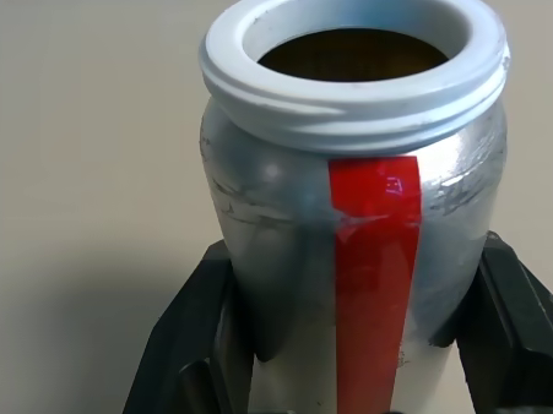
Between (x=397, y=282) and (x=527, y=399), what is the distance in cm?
3.0

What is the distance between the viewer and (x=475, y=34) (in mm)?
72

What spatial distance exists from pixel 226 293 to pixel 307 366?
0.022m

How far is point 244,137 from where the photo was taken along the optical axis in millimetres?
71

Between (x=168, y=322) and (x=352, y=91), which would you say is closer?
(x=352, y=91)

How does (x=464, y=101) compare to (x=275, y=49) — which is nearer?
(x=464, y=101)

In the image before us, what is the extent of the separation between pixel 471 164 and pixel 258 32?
4.2cm

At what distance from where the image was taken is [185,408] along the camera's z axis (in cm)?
7.7

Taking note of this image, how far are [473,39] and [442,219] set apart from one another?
2.8 cm

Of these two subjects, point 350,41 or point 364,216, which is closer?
point 364,216

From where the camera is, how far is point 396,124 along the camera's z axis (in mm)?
63

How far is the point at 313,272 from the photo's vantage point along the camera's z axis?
0.075 m

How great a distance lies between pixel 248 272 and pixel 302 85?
36 millimetres

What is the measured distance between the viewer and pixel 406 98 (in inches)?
2.43

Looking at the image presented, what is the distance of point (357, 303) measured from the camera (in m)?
0.078

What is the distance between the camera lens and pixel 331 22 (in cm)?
9.0

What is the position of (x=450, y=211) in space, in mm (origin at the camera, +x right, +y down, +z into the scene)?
(26, 1, 70)

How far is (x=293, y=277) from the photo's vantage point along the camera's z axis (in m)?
0.078

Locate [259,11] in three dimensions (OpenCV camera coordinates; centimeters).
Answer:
(-0.3, -3.3, 8.3)

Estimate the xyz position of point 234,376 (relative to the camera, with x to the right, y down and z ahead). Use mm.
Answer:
(-8, 32, 90)
